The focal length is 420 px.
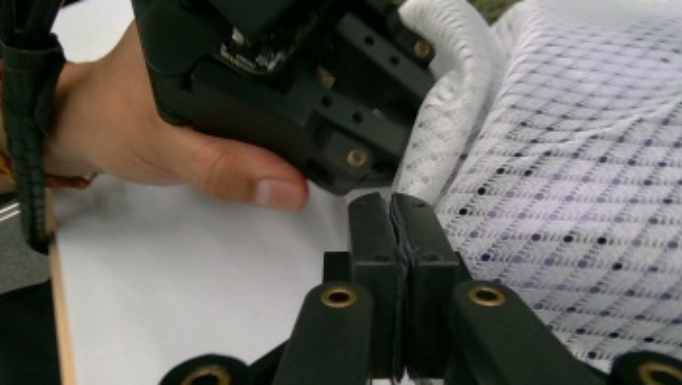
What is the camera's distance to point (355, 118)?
5.10 inches

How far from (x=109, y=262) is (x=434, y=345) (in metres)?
0.203

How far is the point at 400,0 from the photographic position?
0.230 meters

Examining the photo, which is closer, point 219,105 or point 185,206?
point 219,105

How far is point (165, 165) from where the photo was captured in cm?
14.9

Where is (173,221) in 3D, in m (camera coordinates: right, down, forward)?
(-0.092, 0.016, 0.233)

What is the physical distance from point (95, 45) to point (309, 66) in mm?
303

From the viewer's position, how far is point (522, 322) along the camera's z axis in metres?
0.062

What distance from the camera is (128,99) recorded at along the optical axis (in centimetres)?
14.8

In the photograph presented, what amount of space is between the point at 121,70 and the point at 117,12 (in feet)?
0.946

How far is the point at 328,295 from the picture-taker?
7.0 centimetres

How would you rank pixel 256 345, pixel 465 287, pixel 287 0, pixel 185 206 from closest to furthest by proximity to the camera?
pixel 465 287, pixel 287 0, pixel 256 345, pixel 185 206

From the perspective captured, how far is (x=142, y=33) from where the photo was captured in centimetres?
11.6

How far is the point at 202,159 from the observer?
0.135 meters

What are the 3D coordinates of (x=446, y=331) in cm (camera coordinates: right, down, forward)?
(1.9, 2.5, 7.5)

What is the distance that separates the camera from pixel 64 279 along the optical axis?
22.3 cm

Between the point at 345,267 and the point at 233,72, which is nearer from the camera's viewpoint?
the point at 345,267

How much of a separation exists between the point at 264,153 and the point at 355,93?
0.133ft

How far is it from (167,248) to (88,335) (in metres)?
0.054

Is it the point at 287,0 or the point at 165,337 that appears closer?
the point at 287,0

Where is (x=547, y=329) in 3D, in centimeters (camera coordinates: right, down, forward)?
(3.0, 2.0, 6.0)

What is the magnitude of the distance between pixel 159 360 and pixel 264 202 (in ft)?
0.341

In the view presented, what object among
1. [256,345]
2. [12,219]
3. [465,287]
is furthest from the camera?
[12,219]
